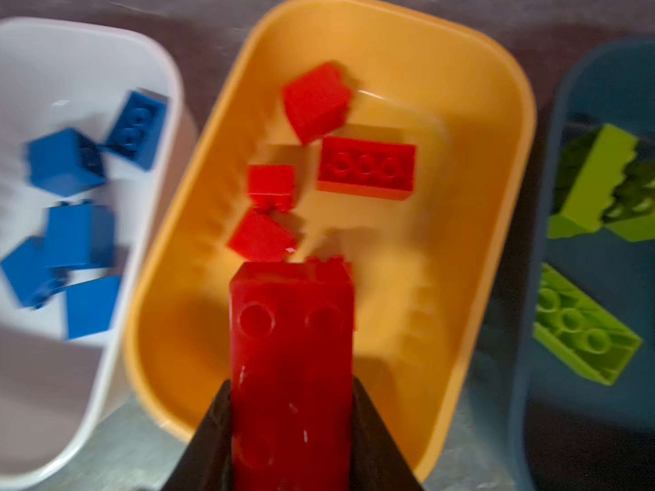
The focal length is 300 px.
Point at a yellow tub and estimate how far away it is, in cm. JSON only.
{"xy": [443, 96], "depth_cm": 20.2}
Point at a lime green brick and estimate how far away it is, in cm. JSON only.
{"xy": [595, 156], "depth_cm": 18.2}
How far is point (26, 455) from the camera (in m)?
0.16
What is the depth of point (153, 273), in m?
0.16
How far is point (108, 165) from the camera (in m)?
0.24
